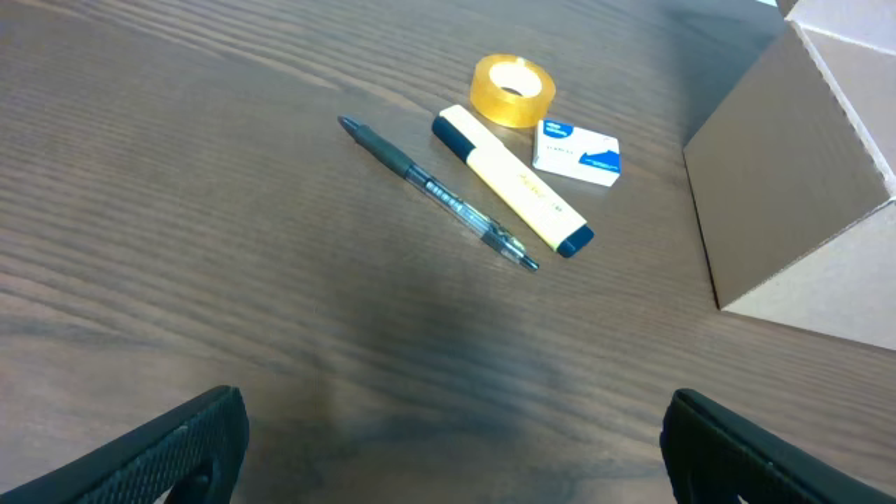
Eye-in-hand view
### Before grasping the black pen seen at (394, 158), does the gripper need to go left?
Yes

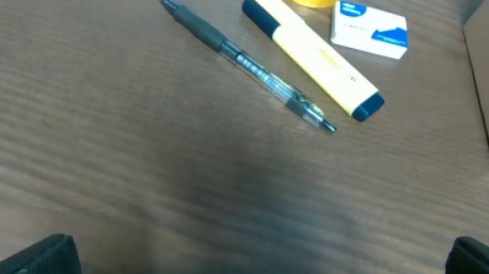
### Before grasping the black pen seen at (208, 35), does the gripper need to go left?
Yes

